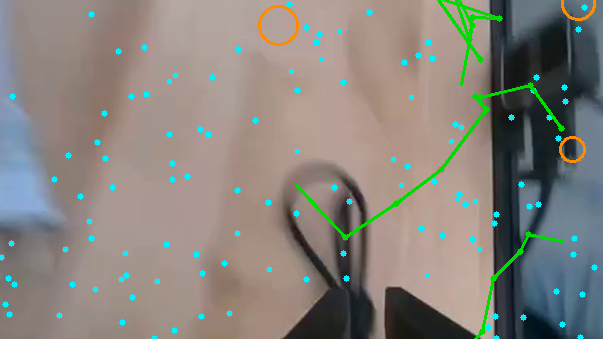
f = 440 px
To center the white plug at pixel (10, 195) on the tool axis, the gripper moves 110mm left and 21mm up.
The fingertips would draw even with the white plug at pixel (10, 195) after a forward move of 34mm.
